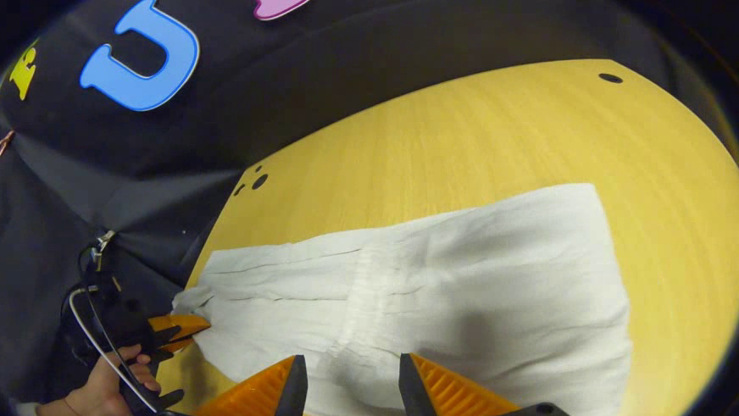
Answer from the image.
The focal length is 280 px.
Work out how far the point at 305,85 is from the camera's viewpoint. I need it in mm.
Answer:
Around 543mm.
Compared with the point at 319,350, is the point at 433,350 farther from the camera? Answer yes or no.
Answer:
No.
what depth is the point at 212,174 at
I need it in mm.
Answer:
Around 780mm.
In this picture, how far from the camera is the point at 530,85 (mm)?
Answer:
Around 413mm.
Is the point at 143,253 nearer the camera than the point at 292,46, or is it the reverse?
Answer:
The point at 292,46.
